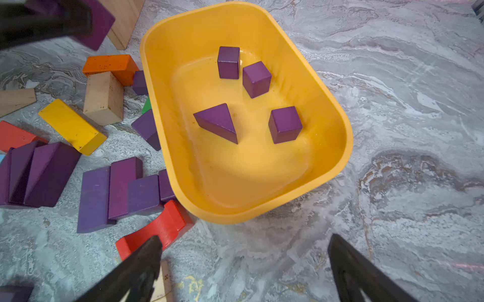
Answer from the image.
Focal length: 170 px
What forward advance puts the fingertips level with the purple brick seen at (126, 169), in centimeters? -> approx. 9.8 cm
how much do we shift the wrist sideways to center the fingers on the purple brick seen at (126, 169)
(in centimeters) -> left by 13.2 cm
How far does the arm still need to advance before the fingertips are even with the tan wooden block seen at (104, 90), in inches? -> approx. 6.3 in
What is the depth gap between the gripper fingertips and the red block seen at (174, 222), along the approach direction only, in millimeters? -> approx. 49 mm
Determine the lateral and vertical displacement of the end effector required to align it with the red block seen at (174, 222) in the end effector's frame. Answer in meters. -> left by 0.064 m; down by 0.040 m
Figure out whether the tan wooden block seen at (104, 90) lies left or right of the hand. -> left
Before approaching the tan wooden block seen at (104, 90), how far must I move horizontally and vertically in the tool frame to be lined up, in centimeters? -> left by 17.8 cm; up by 5.2 cm
